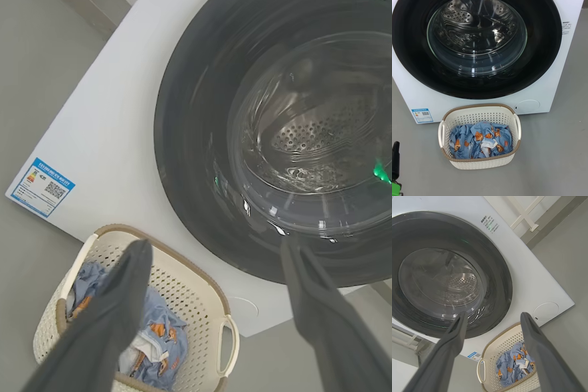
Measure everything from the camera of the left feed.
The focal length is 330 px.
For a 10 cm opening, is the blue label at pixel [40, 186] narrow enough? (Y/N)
Y
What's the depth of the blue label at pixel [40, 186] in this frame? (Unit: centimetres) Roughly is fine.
Looks like 51 cm.
